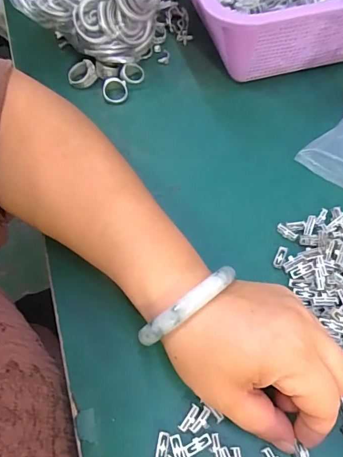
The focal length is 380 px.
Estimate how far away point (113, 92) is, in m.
0.362
